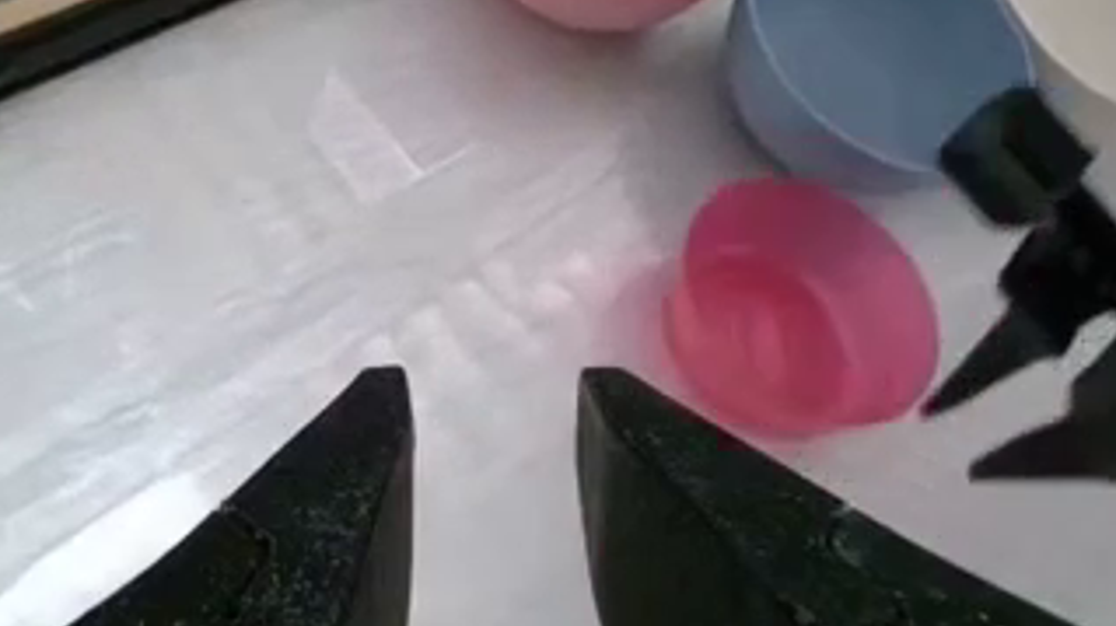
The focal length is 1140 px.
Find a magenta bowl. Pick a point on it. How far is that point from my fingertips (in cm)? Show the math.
Where the fingertips would meet: at (496, 424), depth ~ 11.0 cm
Magenta bowl: at (806, 299), depth ~ 54.1 cm
Ahead = object depth - fingertip depth = 54.1 - 11.0 = 43.1 cm
Right of the fingertips ~ 18.8 cm
Down from the fingertips ~ 1.6 cm
Total distance = sqrt(ahead**2 + right**2 + down**2) = sqrt(43.1**2 + 18.8**2 + 1.6**2) = 47.0 cm
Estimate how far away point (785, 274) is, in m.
0.54
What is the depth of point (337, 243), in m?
0.50
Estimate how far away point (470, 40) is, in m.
0.57
